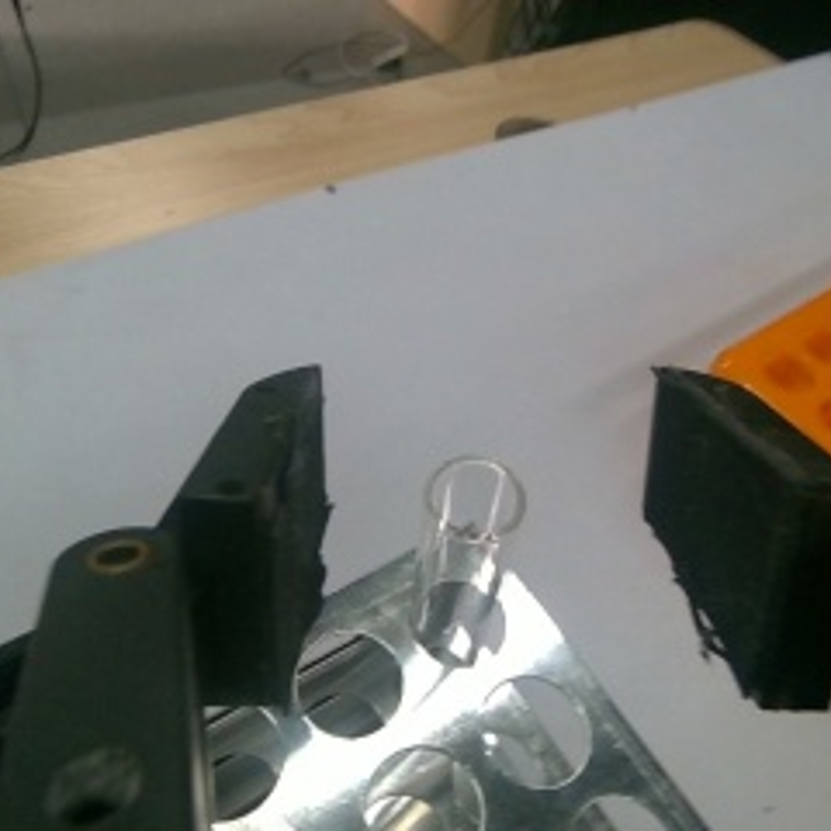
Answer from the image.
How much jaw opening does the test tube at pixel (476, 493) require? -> 1.4 cm
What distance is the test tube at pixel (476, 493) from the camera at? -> 11.3 cm
